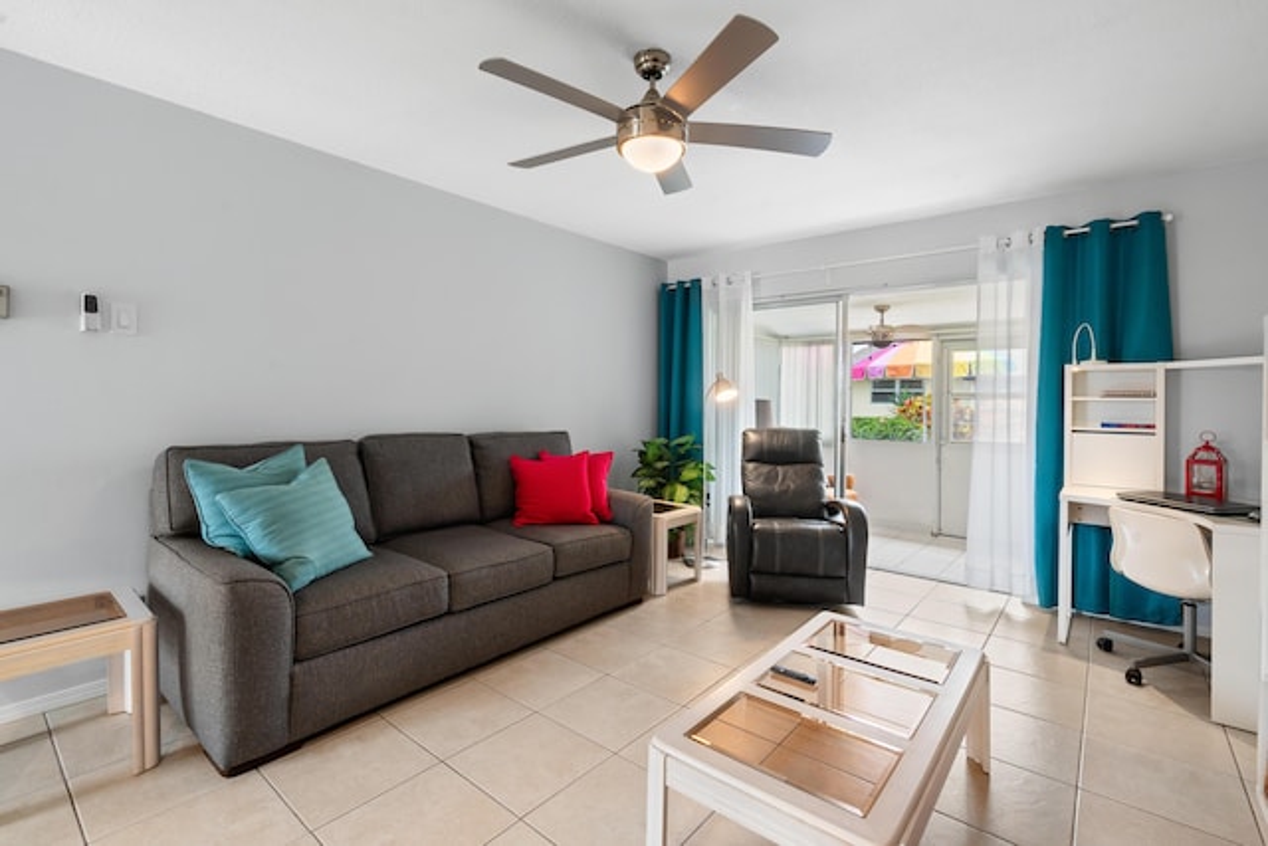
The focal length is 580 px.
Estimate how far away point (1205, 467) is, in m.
2.930
